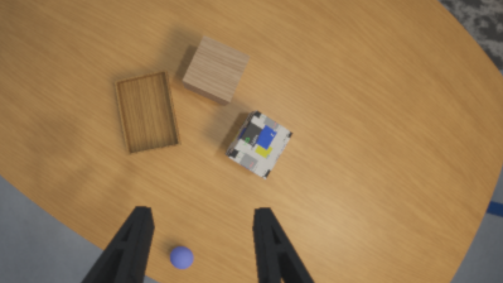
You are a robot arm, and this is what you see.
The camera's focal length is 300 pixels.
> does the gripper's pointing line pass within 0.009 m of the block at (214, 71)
No
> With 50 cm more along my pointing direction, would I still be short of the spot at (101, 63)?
No
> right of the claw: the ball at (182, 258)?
No
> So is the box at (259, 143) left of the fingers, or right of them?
right
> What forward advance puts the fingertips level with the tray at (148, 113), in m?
0.255
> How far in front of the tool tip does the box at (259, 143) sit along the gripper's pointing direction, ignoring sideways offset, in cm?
20.6
